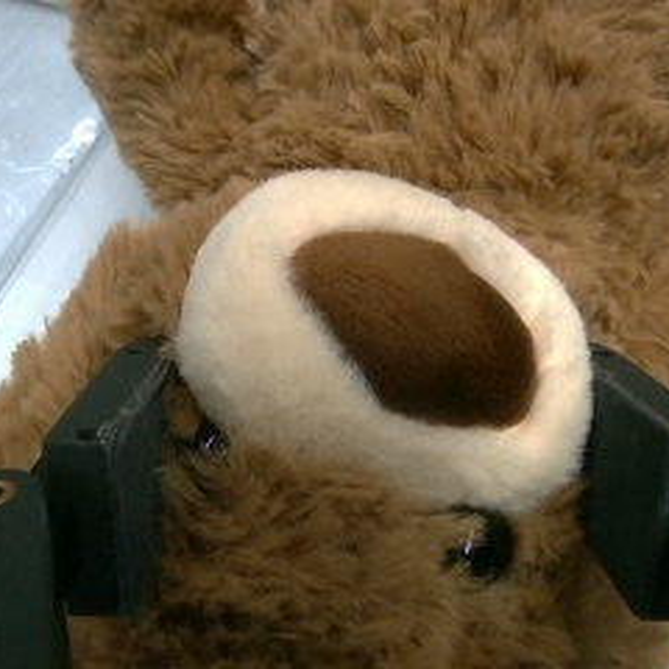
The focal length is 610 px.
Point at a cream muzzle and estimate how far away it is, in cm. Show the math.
Location: (260, 335)
Opposite edges: (191, 278), (588, 390)
Apparent size = √((588 − 191)² + (390 − 278)²) = 412 px
True size ≈ 6.0 cm
Distance from the camera = focal length × true size / apparent size = 610 × 6.0 / 412 = 8.9 cm
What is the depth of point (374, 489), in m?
0.084
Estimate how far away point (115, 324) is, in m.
0.104
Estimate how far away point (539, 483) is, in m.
0.083
